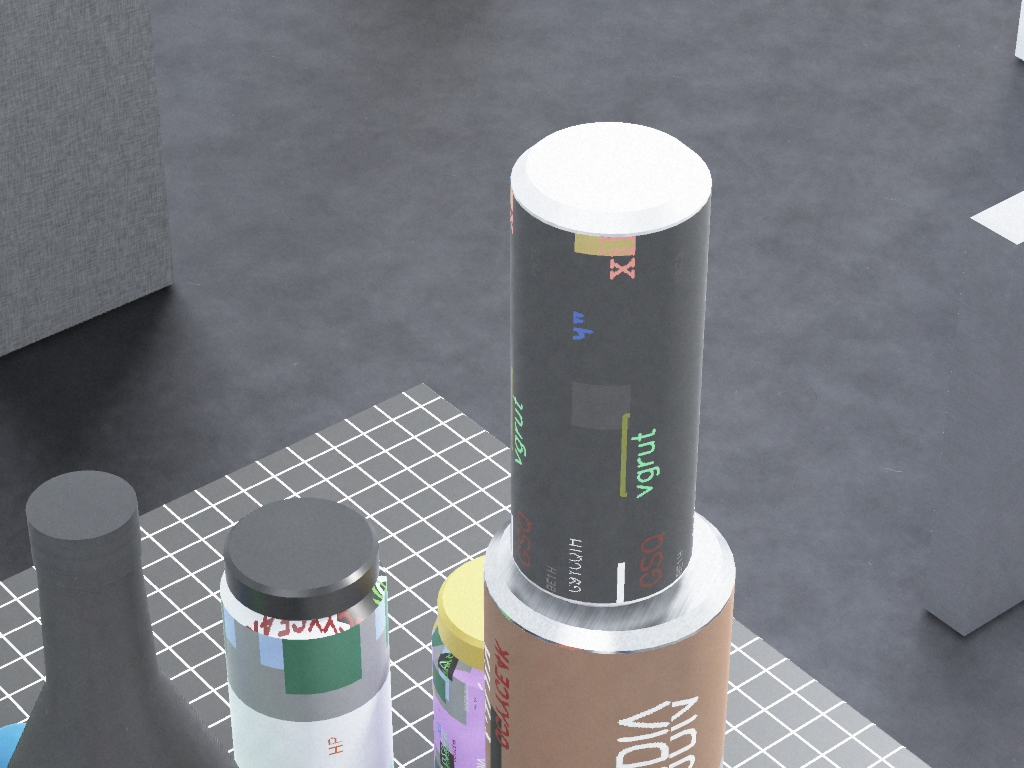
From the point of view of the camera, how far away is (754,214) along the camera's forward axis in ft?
9.878

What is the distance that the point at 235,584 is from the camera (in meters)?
0.965

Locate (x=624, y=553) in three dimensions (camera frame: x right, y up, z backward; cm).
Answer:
(3.1, -4.7, -74.0)

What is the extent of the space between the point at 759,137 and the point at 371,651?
7.303ft

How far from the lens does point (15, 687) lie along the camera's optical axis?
109.8cm

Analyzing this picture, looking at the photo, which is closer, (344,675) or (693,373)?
(693,373)

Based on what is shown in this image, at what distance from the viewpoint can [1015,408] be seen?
229.5 cm

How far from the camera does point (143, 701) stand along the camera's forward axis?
0.748m

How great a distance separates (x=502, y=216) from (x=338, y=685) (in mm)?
2051

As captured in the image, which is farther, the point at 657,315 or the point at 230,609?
the point at 230,609

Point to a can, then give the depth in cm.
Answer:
(606,360), 70.0 cm

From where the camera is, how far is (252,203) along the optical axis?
303.0 cm

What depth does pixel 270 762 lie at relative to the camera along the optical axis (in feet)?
3.292

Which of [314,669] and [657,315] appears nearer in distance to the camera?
[657,315]

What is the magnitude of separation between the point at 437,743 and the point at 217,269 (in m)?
1.936

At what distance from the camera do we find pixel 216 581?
115.3cm

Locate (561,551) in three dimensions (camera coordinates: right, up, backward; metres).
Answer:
(0.014, -0.047, -0.743)

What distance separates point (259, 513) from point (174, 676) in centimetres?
14.4
